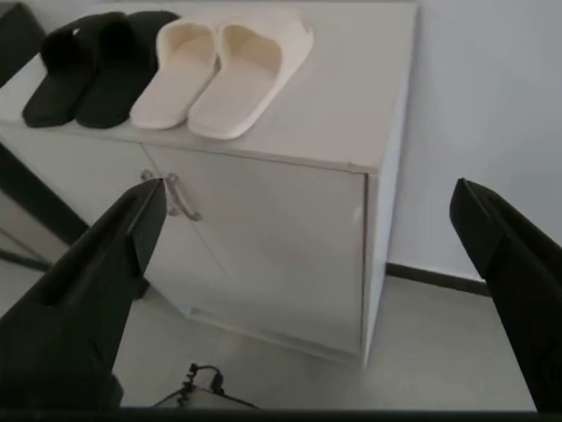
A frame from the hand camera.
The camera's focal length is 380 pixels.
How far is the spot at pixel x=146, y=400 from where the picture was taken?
From where the picture was taken, the spot at pixel x=146, y=400 is about 0.966 m away.
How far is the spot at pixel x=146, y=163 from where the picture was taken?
From where the picture was taken, the spot at pixel x=146, y=163 is about 0.494 m away.
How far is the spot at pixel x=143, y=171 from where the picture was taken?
From where the picture was taken, the spot at pixel x=143, y=171 is about 0.513 m away.
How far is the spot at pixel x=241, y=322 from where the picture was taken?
From where the picture was taken, the spot at pixel x=241, y=322 is about 0.942 m away.
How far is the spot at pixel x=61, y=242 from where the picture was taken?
From where the picture was taken, the spot at pixel x=61, y=242 is about 1.003 m away.
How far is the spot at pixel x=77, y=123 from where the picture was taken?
From where the picture was taken, the spot at pixel x=77, y=123 is about 0.489 m away.
